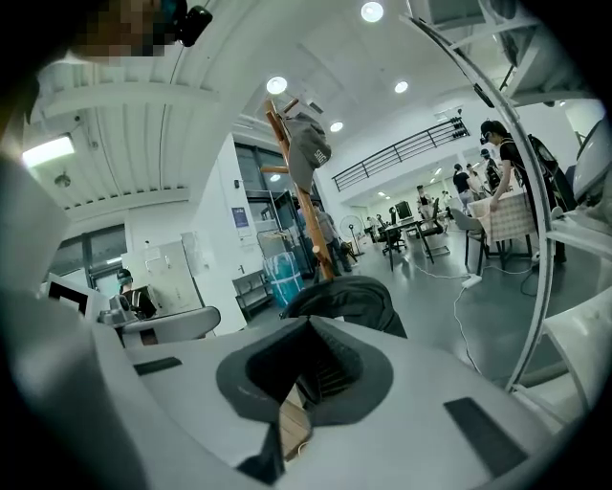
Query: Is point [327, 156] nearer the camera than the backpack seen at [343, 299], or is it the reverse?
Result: The backpack seen at [343, 299] is closer to the camera.
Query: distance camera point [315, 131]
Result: Approximately 31.8 cm.
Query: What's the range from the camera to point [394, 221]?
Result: Roughly 318.4 cm.
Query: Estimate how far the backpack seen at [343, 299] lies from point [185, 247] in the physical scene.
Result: Somewhere around 231.8 cm.
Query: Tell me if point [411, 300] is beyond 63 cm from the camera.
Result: Yes.
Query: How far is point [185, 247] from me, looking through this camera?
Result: Maybe 170.2 cm.
